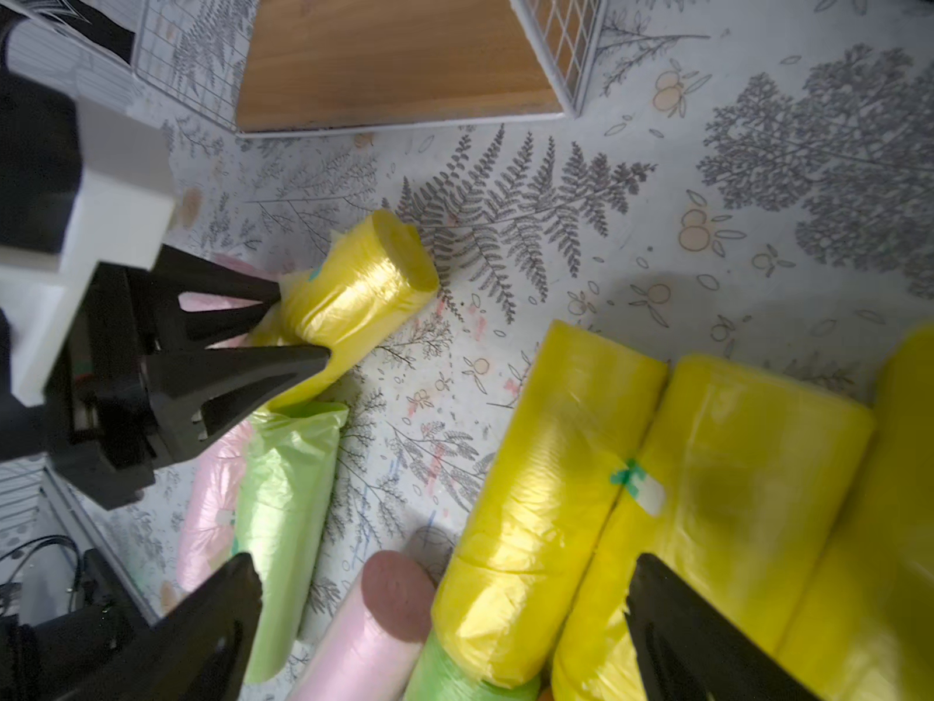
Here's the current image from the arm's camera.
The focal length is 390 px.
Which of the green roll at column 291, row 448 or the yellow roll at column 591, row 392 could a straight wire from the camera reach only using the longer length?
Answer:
the green roll
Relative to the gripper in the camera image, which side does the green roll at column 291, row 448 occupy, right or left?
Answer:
left
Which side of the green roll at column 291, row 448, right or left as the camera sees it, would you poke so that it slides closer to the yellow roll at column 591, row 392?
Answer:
left
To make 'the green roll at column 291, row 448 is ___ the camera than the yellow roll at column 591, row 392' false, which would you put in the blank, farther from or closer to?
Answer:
closer to
